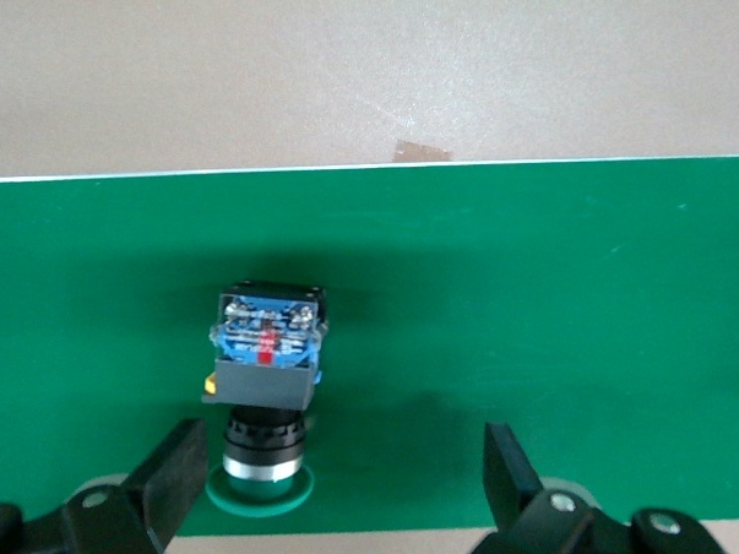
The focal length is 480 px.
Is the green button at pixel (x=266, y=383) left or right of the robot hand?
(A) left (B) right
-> A
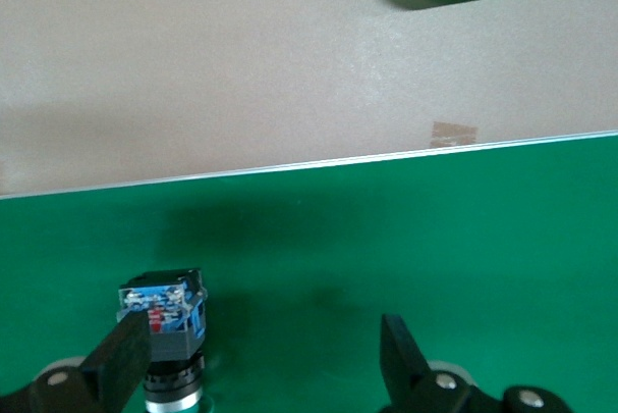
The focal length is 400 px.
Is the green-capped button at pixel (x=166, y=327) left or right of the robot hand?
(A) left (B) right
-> A
